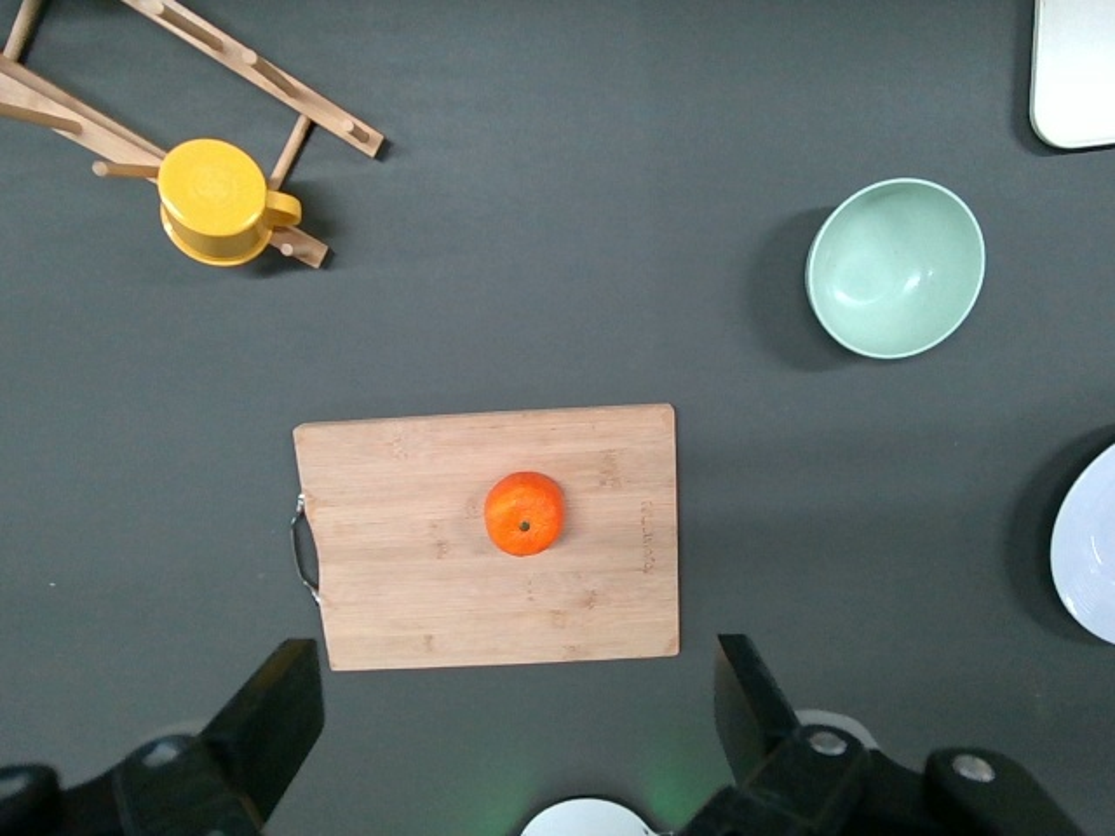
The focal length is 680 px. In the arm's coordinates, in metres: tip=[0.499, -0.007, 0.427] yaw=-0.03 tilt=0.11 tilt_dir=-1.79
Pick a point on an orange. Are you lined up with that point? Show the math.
Orange: pixel (525, 505)
Where the gripper would land: (561, 398)
Error right in the image ~ -0.029 m
Error up in the image ~ -0.077 m
Image right, in the arm's axes = (cos(yaw), sin(yaw)) = (cos(-0.03), sin(-0.03)) = (1.000, -0.030)
Image up, in the arm's axes = (-sin(yaw), cos(yaw)) = (0.030, 1.000)
Move = error right * image right + error up * image up = -0.029 * (1.000, -0.030) + (-0.077) * (0.030, 1.000) = (-0.031, -0.076) m
Target = tip + move = (0.499, -0.007) + (-0.031, -0.076) = (0.468, -0.083) m
Distance to move = sqrt((-0.031)**2 + (-0.076)**2) = 0.082 m
Lined up (within 0.02 m)? 0.082 >= 0.02, so no
